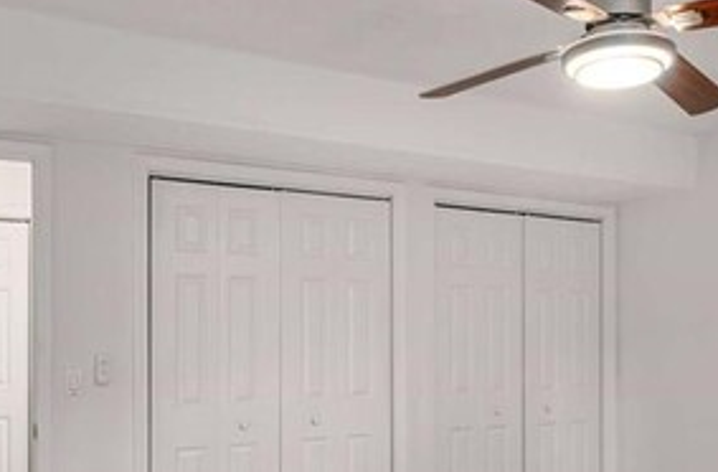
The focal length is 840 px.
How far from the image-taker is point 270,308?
3.94 metres

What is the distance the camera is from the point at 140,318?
361cm

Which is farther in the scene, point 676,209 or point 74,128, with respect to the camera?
point 676,209

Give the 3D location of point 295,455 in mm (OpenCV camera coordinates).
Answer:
(-297, 1042, 3919)

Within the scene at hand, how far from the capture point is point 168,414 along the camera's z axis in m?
3.67

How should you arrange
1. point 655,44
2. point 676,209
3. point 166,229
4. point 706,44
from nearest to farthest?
point 655,44 → point 706,44 → point 166,229 → point 676,209

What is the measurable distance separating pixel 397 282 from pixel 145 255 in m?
1.22

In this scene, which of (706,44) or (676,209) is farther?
(676,209)

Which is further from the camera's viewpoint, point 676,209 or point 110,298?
point 676,209

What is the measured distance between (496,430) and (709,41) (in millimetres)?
2304

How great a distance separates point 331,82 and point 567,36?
99cm

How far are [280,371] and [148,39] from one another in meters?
1.56

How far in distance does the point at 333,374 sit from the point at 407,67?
149 cm

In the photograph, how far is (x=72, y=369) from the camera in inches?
136

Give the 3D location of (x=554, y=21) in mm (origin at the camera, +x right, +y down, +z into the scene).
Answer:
(668, -714, 2913)

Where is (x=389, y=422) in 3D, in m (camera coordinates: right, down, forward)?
(0.16, 0.94, 4.15)

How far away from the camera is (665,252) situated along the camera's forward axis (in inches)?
180

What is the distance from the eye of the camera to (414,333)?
421 cm

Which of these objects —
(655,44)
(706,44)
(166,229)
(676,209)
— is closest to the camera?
(655,44)

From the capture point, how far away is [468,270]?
448 centimetres

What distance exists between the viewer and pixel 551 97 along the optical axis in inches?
152

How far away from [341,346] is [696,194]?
2.06 meters

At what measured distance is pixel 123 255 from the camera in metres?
3.59
